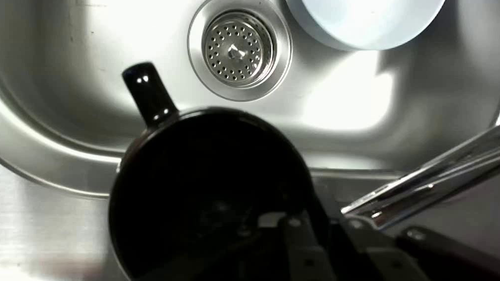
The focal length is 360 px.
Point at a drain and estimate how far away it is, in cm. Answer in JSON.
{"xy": [235, 49], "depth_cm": 41.8}
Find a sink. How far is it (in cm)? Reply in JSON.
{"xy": [9, 133], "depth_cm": 22.3}
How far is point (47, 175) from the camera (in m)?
0.230
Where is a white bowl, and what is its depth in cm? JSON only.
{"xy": [367, 20], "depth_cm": 43.0}
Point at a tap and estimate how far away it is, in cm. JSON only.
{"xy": [447, 167], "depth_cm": 27.5}
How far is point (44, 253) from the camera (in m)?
0.330
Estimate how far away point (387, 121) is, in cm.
45.0
